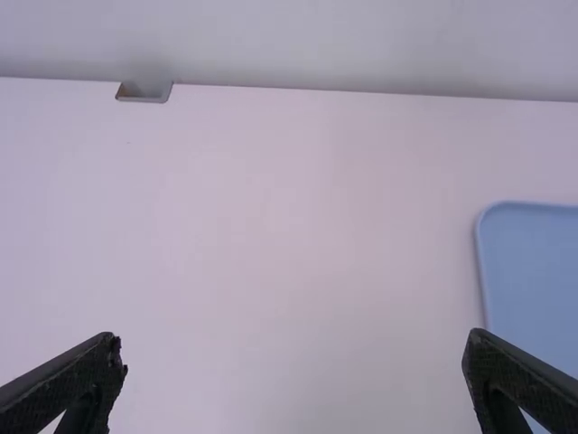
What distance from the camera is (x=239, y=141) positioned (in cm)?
37.8

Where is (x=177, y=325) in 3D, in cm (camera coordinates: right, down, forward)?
(-9.3, 8.6, 29.1)

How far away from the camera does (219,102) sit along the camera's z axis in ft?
1.331

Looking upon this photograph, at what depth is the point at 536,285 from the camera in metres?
0.291

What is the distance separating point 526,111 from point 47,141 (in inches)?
20.71

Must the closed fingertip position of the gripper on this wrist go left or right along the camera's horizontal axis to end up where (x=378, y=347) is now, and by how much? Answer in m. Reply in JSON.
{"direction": "right", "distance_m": 0.069}

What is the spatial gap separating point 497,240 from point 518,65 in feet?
0.675

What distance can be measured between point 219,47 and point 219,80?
4.6cm

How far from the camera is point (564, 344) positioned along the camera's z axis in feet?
0.883

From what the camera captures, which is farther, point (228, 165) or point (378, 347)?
point (228, 165)

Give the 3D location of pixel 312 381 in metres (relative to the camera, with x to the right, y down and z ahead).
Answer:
(0.017, 0.121, 0.268)

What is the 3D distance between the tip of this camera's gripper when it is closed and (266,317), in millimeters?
202

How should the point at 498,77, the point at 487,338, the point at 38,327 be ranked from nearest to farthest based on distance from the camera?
the point at 487,338
the point at 38,327
the point at 498,77

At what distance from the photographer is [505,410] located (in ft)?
0.265

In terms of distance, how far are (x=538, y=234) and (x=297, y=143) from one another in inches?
9.47

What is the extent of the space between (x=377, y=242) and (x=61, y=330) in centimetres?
28.0

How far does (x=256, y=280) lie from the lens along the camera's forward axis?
0.306 m

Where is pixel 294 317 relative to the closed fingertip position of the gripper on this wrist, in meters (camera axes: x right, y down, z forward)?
(0.003, 0.044, 0.195)

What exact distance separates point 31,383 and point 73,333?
0.268m

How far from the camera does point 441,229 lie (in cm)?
32.1

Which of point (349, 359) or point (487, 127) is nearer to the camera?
point (349, 359)

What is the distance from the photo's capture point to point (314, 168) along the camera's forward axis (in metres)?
0.357

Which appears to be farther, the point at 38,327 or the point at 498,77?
the point at 498,77

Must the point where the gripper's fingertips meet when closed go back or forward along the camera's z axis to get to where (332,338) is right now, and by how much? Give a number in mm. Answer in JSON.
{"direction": "forward", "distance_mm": 186}

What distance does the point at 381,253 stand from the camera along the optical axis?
31.2 centimetres

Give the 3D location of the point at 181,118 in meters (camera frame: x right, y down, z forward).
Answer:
(-0.122, -0.115, 0.396)

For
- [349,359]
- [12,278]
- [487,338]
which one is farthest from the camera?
[12,278]
